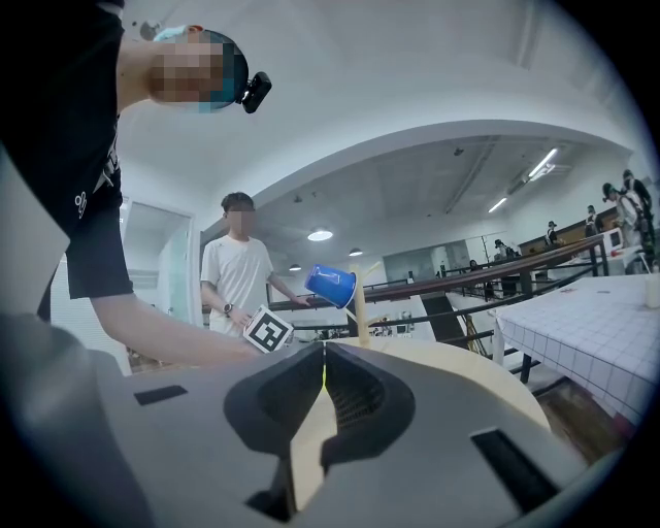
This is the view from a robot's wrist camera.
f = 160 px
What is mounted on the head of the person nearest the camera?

A small black device is mounted on that person's head.

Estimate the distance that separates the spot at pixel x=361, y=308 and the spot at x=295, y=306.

1.051 m

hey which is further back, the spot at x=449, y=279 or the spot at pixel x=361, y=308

The spot at x=449, y=279

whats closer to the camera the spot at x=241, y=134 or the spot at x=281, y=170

The spot at x=281, y=170

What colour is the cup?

The cup is blue.

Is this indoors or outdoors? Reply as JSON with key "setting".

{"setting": "indoors"}

